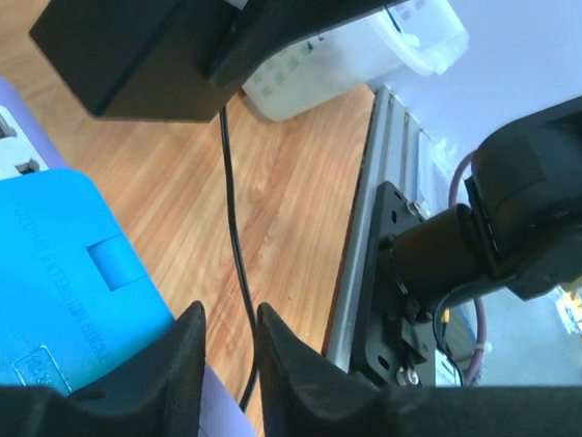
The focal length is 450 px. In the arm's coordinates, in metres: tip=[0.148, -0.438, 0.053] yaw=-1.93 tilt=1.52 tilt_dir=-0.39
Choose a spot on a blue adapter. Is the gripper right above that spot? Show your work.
Blue adapter: pixel (33, 293)
Going straight down, the gripper lands at: (158, 353)
Offset right in the picture ≈ -0.059 m
Offset up in the picture ≈ -0.018 m (as if seen from straight overhead; perspective puts the point's pixel above the landing spot)
Picture right, in the arm's axes = (cos(yaw), sin(yaw)) = (cos(-1.93), sin(-1.93)) = (-0.352, -0.936)
Picture up, in the arm's axes = (-sin(yaw), cos(yaw)) = (0.936, -0.352)
Move = offset right × picture right + offset up × picture up = -0.059 × (-0.352, -0.936) + (-0.018) × (0.936, -0.352) = (0.004, 0.062) m
Target = tip + move = (0.148, -0.438) + (0.004, 0.062) = (0.152, -0.376) m
Distance to move = √(0.004² + 0.062²) = 0.062 m
Lined up (within 0.02 m)? 0.062 ≥ 0.02, so no
